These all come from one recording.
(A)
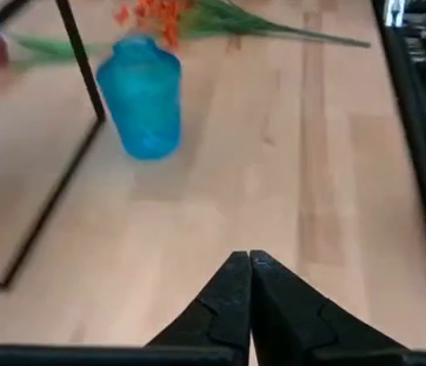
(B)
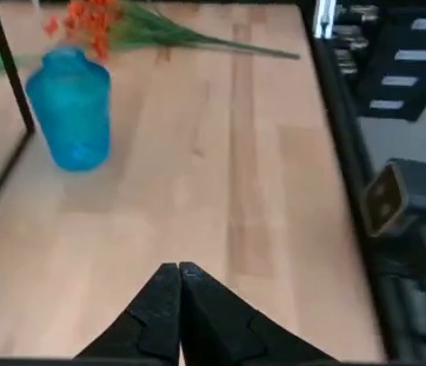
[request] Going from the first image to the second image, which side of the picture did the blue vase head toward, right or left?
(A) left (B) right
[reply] A
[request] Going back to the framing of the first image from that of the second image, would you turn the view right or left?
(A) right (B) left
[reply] B
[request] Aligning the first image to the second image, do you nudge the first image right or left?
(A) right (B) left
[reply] B
